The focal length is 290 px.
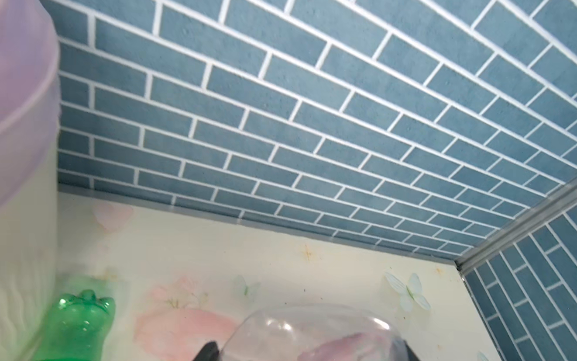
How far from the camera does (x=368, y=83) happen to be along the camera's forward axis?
407mm

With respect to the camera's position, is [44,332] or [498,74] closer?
[44,332]

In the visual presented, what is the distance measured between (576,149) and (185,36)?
71.2 centimetres

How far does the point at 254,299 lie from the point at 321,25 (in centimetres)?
38.3

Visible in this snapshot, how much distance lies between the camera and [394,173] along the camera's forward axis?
0.539 meters

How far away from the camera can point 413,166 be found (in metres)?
0.531

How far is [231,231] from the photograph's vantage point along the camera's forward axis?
0.535 meters

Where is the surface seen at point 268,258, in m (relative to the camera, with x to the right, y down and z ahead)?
(-0.035, 0.133, 0.533)

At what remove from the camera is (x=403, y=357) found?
79 millimetres

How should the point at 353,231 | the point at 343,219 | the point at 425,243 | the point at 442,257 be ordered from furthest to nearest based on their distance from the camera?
1. the point at 442,257
2. the point at 425,243
3. the point at 353,231
4. the point at 343,219

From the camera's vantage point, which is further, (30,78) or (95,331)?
(95,331)

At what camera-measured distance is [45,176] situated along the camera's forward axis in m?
0.213

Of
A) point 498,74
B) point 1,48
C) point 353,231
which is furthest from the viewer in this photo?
point 353,231

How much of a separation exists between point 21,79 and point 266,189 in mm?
395

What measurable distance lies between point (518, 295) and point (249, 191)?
68.7cm

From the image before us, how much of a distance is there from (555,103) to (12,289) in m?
0.710

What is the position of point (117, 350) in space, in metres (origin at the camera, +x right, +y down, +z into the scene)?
(-0.204, 0.190, 0.361)

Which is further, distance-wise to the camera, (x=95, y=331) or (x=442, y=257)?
(x=442, y=257)

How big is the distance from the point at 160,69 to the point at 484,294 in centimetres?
88.5

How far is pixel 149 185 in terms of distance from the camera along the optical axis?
0.506 m

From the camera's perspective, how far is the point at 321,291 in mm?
536

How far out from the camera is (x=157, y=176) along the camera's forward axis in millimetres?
495

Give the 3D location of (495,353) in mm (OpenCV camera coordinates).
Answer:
(466, 361, 628)
